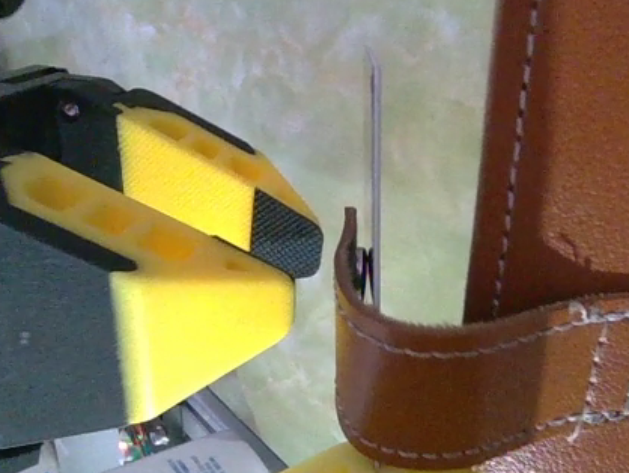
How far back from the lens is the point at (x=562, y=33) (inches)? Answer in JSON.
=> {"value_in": 2.7}
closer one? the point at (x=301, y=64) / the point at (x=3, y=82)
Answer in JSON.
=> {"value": "point at (x=3, y=82)"}
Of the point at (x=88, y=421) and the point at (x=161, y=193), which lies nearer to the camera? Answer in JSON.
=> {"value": "point at (x=88, y=421)"}
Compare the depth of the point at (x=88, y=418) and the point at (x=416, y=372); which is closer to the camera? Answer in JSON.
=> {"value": "point at (x=416, y=372)"}
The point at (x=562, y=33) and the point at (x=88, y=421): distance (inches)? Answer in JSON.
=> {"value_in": 4.3}
